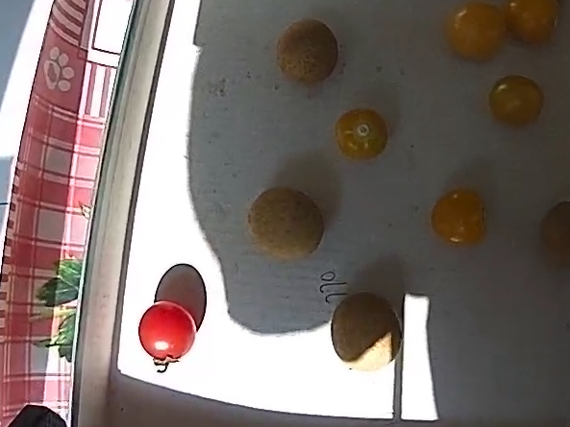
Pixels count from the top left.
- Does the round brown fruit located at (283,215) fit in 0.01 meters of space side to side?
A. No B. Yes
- A
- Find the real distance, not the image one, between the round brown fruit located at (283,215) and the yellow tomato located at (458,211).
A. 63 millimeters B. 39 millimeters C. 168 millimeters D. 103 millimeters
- A
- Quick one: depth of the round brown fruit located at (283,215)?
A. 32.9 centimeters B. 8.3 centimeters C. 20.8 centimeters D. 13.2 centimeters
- C
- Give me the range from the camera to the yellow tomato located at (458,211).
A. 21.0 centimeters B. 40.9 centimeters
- A
